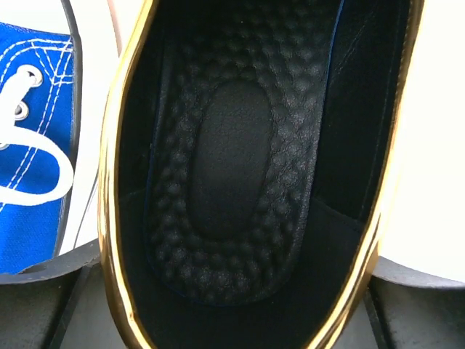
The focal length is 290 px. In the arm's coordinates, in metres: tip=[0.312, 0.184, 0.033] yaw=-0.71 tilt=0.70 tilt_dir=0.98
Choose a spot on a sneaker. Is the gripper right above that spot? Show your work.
Sneaker: pixel (49, 145)
Going straight down, the gripper lands at: (229, 205)
Error right in the image ≈ -0.080 m
Error up in the image ≈ 0.037 m
Image right, in the arm's axes = (cos(yaw), sin(yaw)) = (cos(-0.71), sin(-0.71)) = (0.758, -0.652)
Image up, in the arm's axes = (-sin(yaw), cos(yaw)) = (0.652, 0.758)
Move = error right · image right + error up · image up = -0.080 · (0.758, -0.652) + 0.037 · (0.652, 0.758) = (-0.037, 0.080) m
New position = tip + move = (0.312, 0.184) + (-0.037, 0.080) = (0.275, 0.264) m
Distance to move = √((-0.037)² + 0.080²) = 0.088 m
Lined up (within 0.02 m)? 0.088 ≥ 0.02, so no
